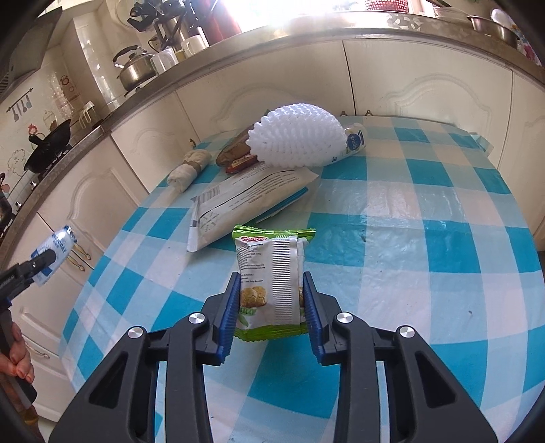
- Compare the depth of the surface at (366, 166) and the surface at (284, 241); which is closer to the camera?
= surface at (284, 241)
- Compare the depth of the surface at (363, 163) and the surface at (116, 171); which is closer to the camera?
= surface at (363, 163)
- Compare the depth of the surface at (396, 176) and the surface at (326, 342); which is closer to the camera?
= surface at (326, 342)
